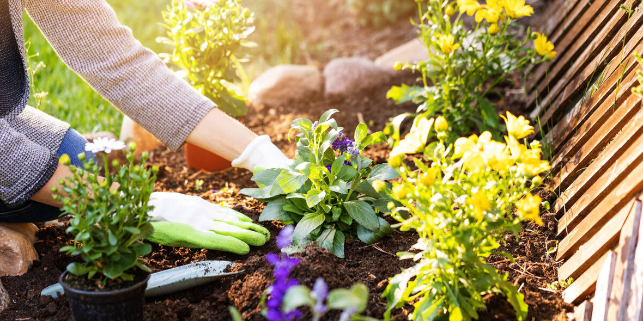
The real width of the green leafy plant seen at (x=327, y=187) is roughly 21.5 cm.
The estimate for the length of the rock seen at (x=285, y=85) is 17.5 cm.
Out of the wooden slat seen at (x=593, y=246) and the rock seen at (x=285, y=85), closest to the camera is the wooden slat.
